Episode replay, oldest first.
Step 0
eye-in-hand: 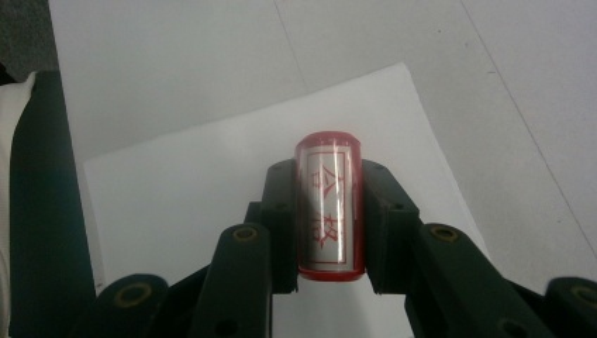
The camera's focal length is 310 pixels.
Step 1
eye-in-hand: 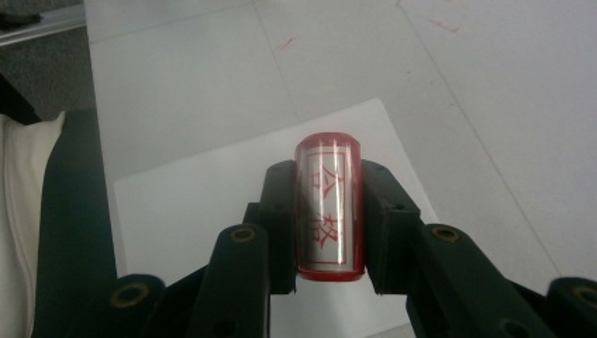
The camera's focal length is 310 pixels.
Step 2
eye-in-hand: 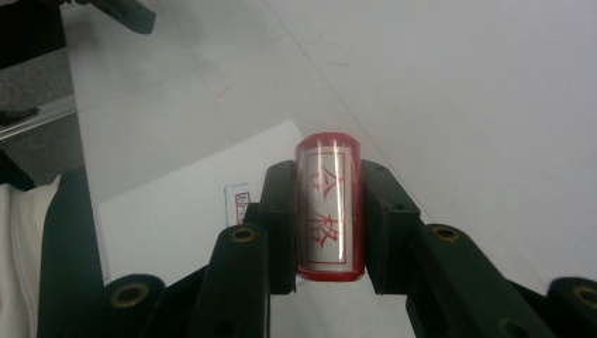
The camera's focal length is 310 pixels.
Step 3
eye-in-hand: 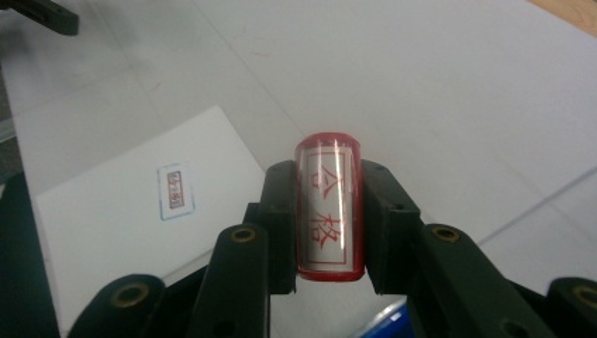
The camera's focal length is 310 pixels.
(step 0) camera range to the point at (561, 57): 149mm
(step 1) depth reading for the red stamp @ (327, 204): 87mm
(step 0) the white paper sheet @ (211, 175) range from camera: 131mm
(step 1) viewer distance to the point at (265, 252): 65mm
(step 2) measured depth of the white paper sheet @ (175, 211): 204mm
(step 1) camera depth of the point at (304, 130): 168mm
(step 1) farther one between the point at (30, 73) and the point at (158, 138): the point at (30, 73)
